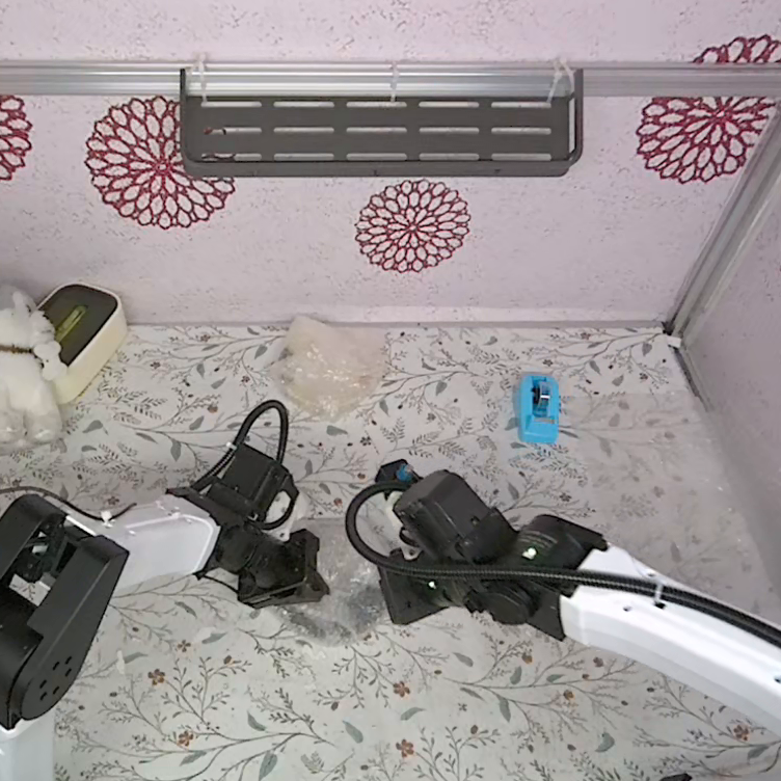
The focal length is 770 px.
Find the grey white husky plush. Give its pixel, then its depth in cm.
(9, 357), 102.5 cm
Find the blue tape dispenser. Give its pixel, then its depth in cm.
(540, 398), 109.8 cm
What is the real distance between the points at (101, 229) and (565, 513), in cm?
77.2
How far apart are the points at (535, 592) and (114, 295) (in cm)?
82.5
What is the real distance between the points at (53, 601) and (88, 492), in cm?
55.0
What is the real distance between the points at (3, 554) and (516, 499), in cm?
72.1
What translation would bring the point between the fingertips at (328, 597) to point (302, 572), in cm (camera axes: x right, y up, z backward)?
-3.4, 5.0, 9.2
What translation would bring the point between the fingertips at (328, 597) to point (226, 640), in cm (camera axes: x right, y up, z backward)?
-12.2, -4.8, 1.1
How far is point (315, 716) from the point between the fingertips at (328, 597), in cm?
13.5
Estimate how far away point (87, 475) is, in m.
1.065
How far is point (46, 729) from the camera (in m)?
0.591
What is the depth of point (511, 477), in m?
1.064
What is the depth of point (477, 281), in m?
1.235
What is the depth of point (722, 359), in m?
1.218
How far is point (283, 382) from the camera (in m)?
1.132
